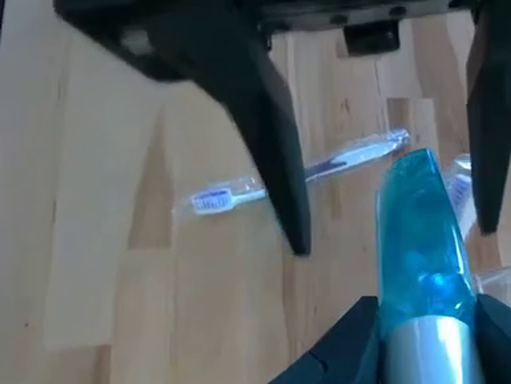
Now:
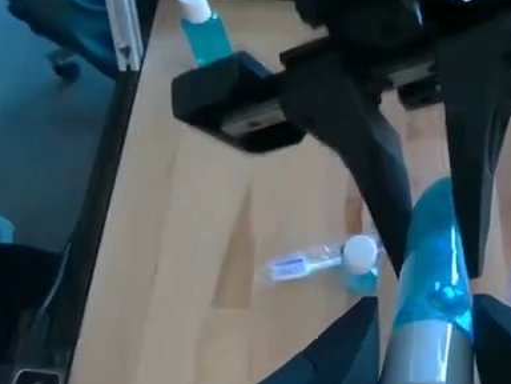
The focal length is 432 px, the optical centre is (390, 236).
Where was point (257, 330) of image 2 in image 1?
[181, 269]
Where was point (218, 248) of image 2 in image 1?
[129, 183]
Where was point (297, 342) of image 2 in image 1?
[227, 278]
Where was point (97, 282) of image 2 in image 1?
out of view
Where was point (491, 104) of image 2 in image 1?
moved
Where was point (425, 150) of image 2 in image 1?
[356, 68]
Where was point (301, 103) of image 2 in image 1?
moved
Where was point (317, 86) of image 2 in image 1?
moved
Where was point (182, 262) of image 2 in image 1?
[88, 200]
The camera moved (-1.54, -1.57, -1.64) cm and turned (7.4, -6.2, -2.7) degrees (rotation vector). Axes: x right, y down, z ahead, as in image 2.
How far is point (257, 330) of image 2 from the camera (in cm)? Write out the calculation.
Same point in image 1: (181, 269)
Lens distortion: small
Corrected for the turn = (181, 269) rotated by (-7.4, 6.2, 2.7) degrees = (231, 315)
Disparity in x = 231 - 257 = -26 px
Pixels from centre = 231 - 390 = -159 px
Depth = (focal length · move right - pixels from centre · move ahead) / disparity = (432 · (-1.54) - (-159) · (-1.64)) / (-26) = (-665.28 - 260.76) / (-26) = -926.04 / (-26) = 35.6 cm
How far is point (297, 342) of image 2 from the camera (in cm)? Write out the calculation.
Same point in image 1: (227, 278)
Lens distortion: small
Corrected for the turn = (227, 278) rotated by (-7.4, 6.2, 2.7) degrees = (273, 326)
Disparity in x = 273 - 297 = -24 px
Pixels from centre = 273 - 390 = -117 px
Depth = (focal length · move right - pixels from centre · move ahead) / disparity = (432 · (-1.54) - (-117) · (-1.64)) / (-24) = (-665.28 - 191.88) / (-24) = -857.16 / (-24) = 35.7 cm
